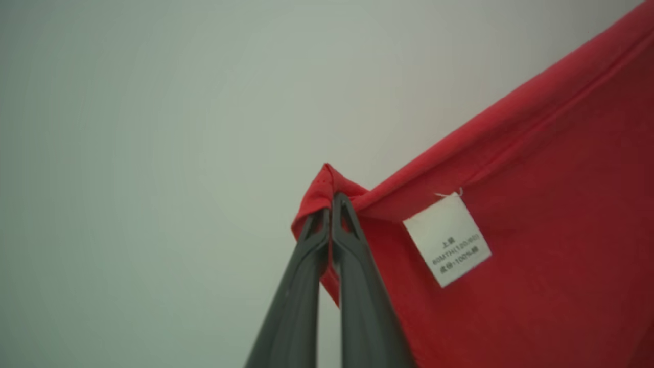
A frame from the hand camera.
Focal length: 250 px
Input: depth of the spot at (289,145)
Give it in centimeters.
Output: 28.0 centimeters
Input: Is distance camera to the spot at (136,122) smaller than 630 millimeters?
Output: yes
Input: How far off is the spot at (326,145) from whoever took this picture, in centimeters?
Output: 28.9 centimeters
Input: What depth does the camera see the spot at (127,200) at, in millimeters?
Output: 282 millimeters
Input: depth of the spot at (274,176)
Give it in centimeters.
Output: 28.3 centimeters
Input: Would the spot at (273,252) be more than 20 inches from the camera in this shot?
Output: no
